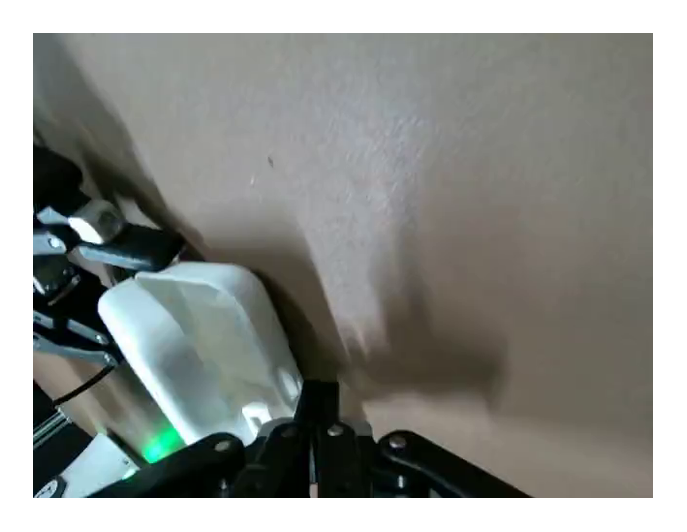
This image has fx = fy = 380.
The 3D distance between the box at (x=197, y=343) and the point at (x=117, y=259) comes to 49 millimeters.
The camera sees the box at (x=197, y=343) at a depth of 166 millimeters.
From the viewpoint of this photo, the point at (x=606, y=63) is 60 millimeters away.
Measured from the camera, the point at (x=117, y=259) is 159 millimeters away.
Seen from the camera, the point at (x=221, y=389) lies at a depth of 181 millimeters.
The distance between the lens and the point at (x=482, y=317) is 100 millimeters.
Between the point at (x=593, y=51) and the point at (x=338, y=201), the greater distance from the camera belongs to the point at (x=338, y=201).
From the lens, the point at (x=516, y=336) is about 97 millimeters away.
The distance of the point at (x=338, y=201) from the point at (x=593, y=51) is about 64 millimeters.
